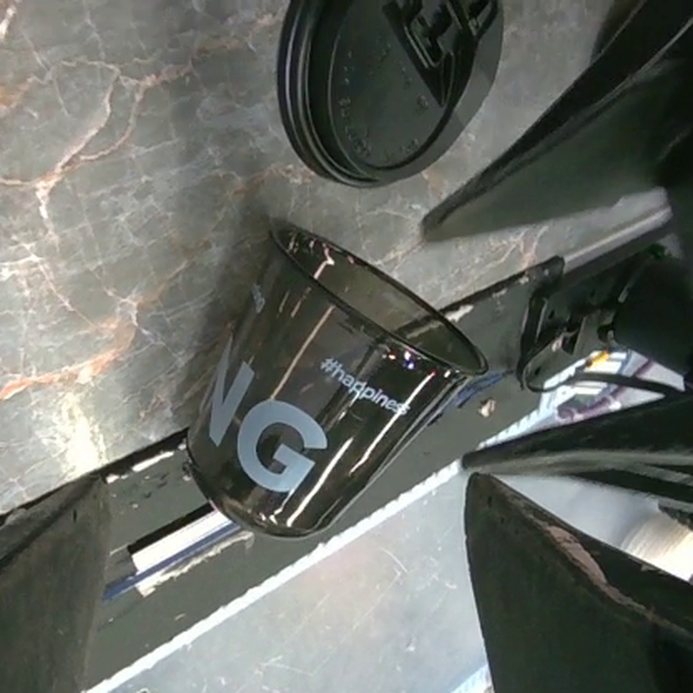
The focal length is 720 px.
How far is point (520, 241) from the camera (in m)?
0.370
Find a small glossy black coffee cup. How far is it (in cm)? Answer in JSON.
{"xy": [348, 361], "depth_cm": 21.7}
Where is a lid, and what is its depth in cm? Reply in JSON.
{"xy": [388, 62], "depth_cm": 23.7}
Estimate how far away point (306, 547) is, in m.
0.384
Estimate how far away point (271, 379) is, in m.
0.231
